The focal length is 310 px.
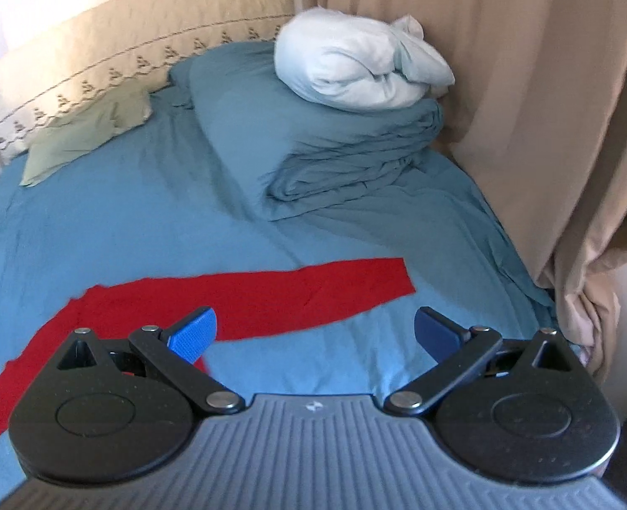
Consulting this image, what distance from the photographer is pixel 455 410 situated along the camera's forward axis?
5.4 centimetres

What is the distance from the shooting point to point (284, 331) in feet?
1.802

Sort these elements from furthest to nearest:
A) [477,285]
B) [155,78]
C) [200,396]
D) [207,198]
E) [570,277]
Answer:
[155,78] → [207,198] → [477,285] → [570,277] → [200,396]

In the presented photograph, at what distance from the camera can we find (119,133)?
108.2cm

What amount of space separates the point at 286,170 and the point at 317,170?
0.076 m

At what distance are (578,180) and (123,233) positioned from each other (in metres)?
1.037

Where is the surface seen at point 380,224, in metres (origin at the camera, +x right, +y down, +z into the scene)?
(0.158, -0.071, 0.723)

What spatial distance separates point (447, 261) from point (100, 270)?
84.3 centimetres

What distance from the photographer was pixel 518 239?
0.554 m

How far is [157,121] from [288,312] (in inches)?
43.54

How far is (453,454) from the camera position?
0.142 ft

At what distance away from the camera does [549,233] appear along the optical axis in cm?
44.9

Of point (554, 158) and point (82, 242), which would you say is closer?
point (554, 158)

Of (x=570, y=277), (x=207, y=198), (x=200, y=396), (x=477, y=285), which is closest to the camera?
(x=200, y=396)

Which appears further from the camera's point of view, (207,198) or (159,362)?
(207,198)

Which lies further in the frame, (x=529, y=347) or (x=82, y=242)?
(x=82, y=242)

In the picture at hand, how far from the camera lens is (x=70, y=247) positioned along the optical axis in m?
0.729

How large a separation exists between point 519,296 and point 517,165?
0.282 metres

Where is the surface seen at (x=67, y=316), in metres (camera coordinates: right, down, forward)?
(-0.594, 0.152, 0.570)

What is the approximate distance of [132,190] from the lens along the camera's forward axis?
0.897 metres

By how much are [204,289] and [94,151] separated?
0.961m

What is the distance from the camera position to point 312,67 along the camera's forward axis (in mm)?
569

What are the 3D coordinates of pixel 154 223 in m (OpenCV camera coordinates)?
(-0.437, -0.084, 0.773)
